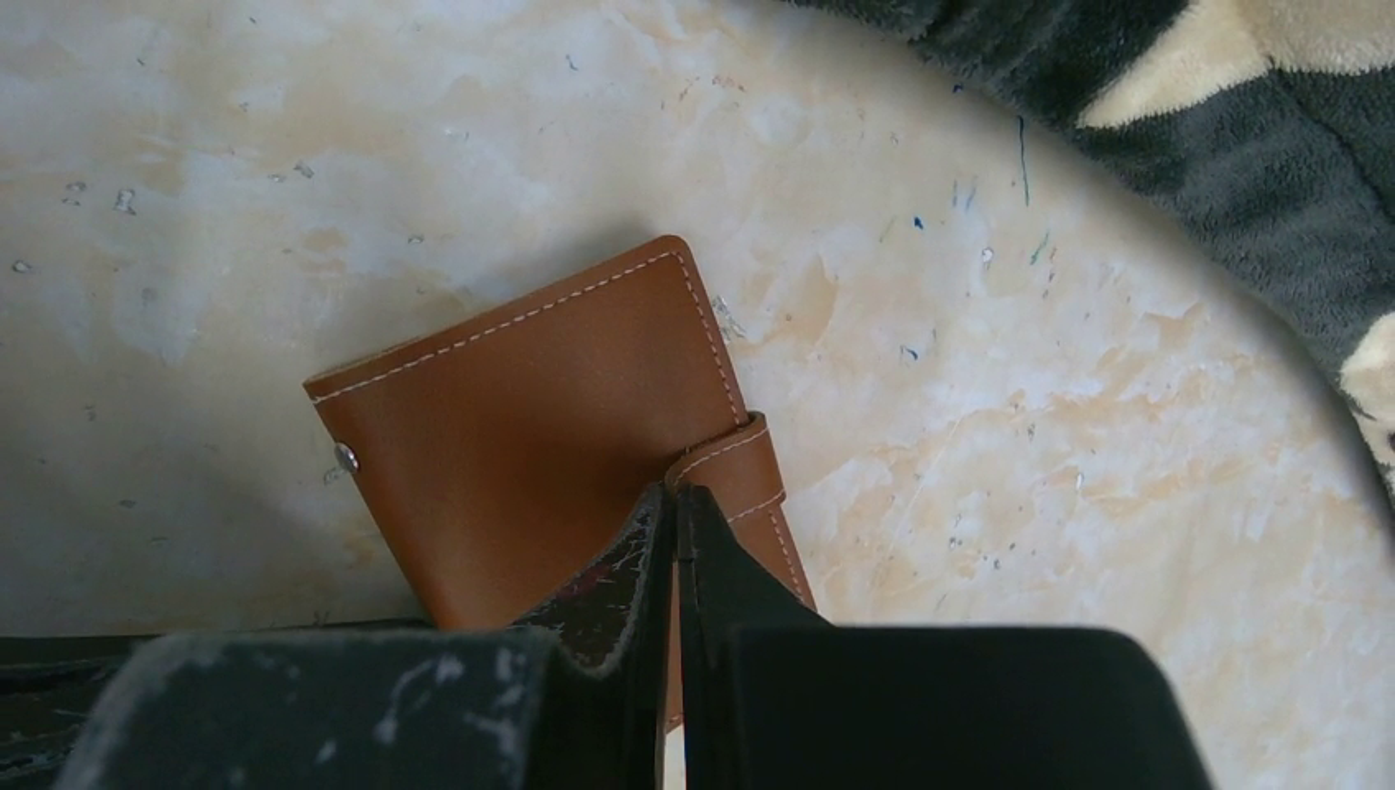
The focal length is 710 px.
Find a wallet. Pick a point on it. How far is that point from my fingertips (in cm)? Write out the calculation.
Where the fingertips would meet: pixel (679, 498), depth ≈ 14.9 cm
Wallet: pixel (510, 423), depth ≈ 14.3 cm
Ahead = object depth − fingertip depth = 14.3 − 14.9 = -0.6 cm
Right of the fingertips ≈ -3.4 cm
Down from the fingertips ≈ -1.6 cm
Distance = √(ahead² + right² + down²) = √((-0.6)² + (-3.4)² + (-1.6)²) = 3.8 cm
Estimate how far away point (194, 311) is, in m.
0.13
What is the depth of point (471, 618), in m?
0.15
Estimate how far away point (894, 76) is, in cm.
17.4
